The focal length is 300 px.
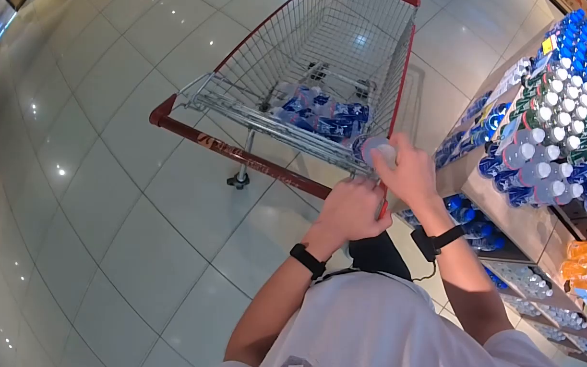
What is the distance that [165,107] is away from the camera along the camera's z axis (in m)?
0.62

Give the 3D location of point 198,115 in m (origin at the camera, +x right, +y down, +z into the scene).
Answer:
(-0.548, -0.376, 1.576)

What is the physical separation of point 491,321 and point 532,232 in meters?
0.56

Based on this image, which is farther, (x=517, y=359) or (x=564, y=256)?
(x=564, y=256)

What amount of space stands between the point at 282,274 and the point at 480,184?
0.65m

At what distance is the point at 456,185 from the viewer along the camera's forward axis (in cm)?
79.8

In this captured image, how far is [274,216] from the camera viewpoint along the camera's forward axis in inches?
60.07

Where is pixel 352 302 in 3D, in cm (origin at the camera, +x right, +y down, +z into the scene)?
(8.1, 17.2, 39.6)

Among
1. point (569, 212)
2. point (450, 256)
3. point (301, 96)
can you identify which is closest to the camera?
point (450, 256)

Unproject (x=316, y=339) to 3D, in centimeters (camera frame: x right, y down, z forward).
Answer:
(2.0, 18.7, 32.0)

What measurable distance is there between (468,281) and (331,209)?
0.26 metres

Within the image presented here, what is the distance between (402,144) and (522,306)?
145.7cm

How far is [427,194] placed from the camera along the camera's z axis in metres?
0.48

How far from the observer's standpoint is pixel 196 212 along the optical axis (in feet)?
5.07

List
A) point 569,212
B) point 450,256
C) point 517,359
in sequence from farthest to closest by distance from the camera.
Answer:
point 569,212
point 450,256
point 517,359

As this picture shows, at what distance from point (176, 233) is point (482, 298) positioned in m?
1.52

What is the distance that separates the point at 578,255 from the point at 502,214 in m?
0.38

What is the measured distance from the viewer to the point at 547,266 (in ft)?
2.21

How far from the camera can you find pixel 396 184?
496mm

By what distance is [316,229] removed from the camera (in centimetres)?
48.7

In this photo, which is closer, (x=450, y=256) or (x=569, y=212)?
(x=450, y=256)

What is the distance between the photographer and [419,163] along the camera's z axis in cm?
48.1
